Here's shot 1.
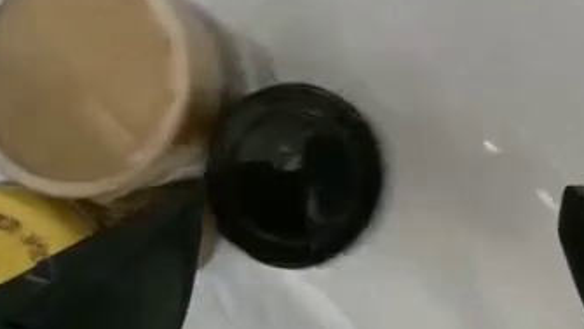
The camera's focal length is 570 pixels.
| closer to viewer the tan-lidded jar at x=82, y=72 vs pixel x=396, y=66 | The tan-lidded jar at x=82, y=72 |
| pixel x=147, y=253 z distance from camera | 84 millimetres |
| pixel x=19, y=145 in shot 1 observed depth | 142 millimetres |
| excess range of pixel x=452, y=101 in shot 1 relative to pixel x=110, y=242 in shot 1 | 144 millimetres |
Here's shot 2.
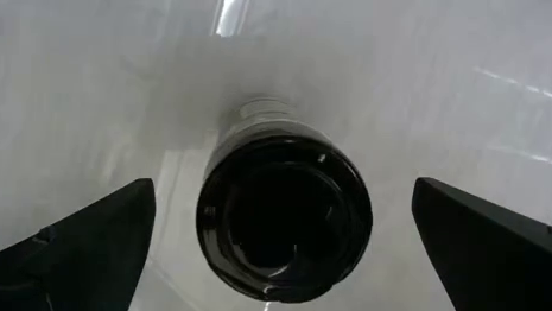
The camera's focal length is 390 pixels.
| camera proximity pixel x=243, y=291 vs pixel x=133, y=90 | Pixel x=243, y=291 |
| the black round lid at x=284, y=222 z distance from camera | 93 millimetres |
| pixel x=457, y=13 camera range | 190 millimetres |
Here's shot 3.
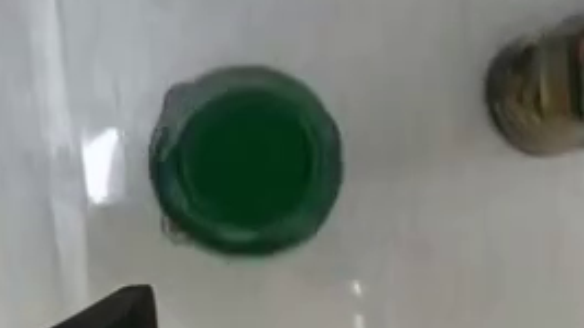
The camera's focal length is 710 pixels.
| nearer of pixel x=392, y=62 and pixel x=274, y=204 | Pixel x=274, y=204 |
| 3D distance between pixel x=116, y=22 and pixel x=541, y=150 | 167 millimetres |
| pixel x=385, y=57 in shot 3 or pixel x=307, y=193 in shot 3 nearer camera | Pixel x=307, y=193 in shot 3 |
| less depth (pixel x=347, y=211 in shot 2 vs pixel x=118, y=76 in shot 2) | Pixel x=347, y=211 in shot 2 |
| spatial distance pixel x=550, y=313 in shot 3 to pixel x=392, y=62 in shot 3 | 121 millimetres |
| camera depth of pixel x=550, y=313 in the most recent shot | 282 millimetres |
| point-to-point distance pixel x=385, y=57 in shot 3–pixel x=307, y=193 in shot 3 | 125 millimetres |
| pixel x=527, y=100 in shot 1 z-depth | 221 millimetres |
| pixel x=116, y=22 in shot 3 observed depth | 267 millimetres |
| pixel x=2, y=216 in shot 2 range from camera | 197 millimetres |
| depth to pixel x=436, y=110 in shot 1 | 228 millimetres |
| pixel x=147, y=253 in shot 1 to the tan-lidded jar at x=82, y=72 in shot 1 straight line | 69 millimetres |
